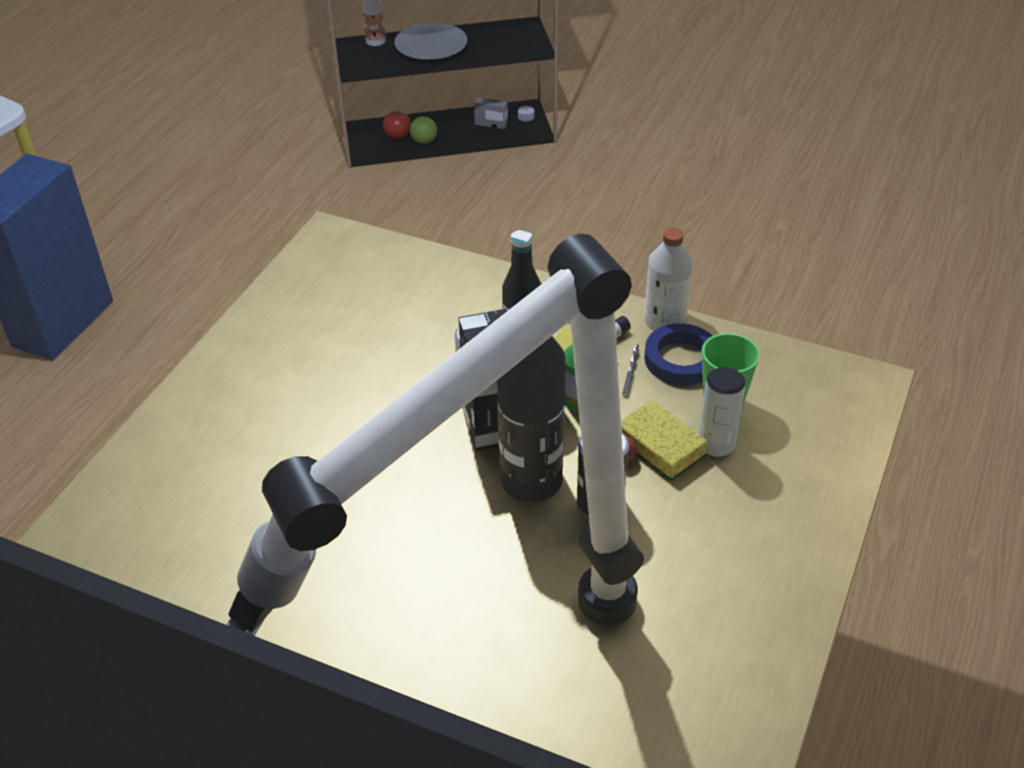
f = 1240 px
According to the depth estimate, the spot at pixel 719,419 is 1.71 m from the camera.
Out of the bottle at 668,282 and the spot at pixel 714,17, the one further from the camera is the spot at pixel 714,17.
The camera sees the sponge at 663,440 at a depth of 1.74 m.
